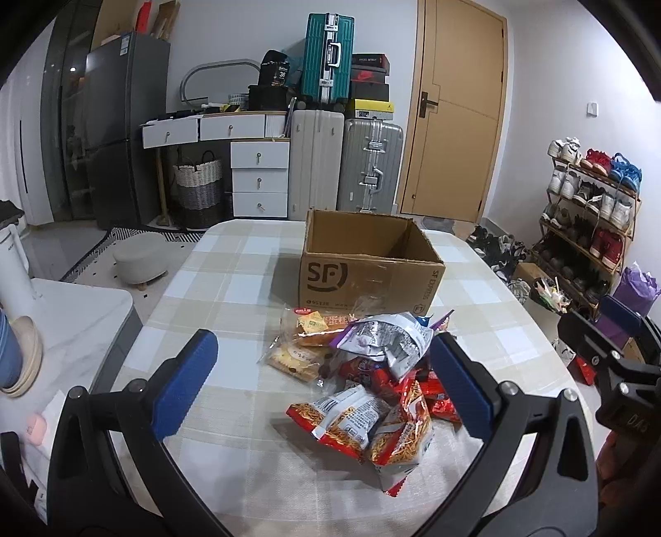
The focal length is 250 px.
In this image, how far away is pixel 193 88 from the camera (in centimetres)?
158.3

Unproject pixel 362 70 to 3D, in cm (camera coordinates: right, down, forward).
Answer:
(27.9, -141.5, 151.4)

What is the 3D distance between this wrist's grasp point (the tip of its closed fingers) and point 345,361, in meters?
0.208

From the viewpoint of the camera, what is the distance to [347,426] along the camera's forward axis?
211mm

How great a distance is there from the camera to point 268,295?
48.4cm

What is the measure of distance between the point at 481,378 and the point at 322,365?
28.9 centimetres

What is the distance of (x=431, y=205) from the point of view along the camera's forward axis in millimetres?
2611

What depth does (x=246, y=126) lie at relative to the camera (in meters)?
1.579

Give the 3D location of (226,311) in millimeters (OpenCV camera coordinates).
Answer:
(-177, 93, 430)

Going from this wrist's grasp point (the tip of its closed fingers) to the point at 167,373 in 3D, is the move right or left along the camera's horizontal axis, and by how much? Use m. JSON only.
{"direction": "left", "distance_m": 0.054}

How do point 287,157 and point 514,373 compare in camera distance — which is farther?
point 287,157

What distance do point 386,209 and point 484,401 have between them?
195.4cm

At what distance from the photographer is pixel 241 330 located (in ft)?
1.303

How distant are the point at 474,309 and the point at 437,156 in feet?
7.748

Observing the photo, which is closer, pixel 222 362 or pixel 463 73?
pixel 222 362

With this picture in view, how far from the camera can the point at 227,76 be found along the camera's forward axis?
5.127 feet

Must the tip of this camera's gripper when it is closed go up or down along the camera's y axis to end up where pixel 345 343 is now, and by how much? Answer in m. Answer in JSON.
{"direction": "down", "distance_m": 0.060}

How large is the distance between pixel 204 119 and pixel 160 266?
3.529 ft

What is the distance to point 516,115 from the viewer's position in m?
1.996

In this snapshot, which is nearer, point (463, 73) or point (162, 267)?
point (162, 267)

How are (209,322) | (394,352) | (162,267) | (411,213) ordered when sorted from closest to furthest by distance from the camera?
(394,352) < (209,322) < (162,267) < (411,213)

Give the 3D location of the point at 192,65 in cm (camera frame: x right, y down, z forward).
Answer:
(-112.4, -166.1, 147.5)

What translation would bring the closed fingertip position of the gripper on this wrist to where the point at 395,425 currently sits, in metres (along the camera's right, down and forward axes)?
(0.066, 0.119, 0.065)

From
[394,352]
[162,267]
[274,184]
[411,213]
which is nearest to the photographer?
[394,352]

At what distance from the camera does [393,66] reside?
5.848ft

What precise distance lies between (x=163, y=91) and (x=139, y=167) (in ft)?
2.399

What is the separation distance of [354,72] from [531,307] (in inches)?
75.50
